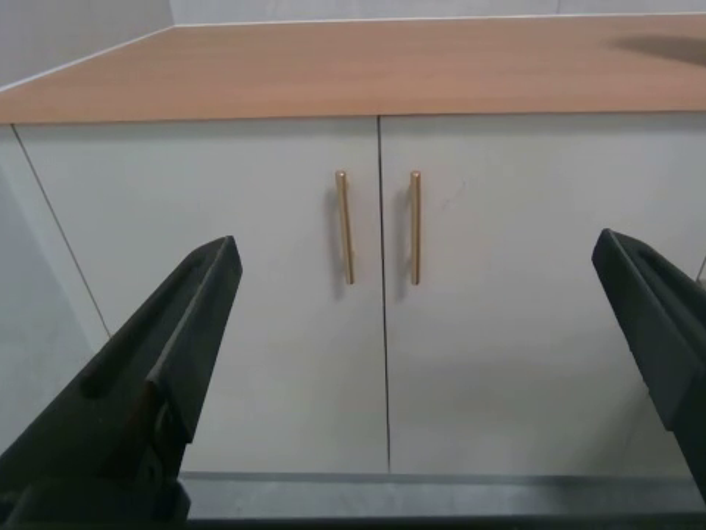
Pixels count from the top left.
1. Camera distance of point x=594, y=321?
24.5 inches
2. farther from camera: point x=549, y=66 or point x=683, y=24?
point x=683, y=24
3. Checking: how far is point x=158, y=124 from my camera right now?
20.2 inches
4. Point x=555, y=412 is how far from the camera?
28.9 inches
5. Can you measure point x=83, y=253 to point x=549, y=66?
24.2 inches
